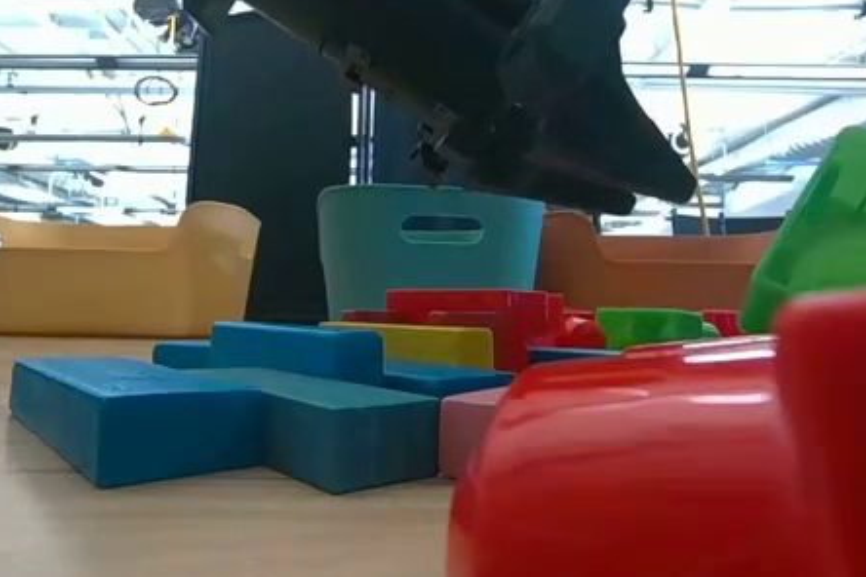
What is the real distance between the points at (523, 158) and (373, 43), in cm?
9.6
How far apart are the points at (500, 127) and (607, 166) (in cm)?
7.5
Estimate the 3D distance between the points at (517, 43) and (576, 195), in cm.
13.0
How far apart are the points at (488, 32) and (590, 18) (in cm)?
7.0
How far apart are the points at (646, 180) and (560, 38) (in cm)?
9.4
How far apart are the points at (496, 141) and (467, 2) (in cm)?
7.6
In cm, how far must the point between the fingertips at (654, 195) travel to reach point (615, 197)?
2.1
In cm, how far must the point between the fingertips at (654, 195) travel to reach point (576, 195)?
3.4
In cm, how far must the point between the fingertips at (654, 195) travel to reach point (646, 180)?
3.5
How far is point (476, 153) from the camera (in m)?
0.301
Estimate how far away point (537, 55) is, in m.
0.180
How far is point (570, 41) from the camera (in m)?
0.178
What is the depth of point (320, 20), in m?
0.251
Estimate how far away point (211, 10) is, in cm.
26.3
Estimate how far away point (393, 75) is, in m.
0.255
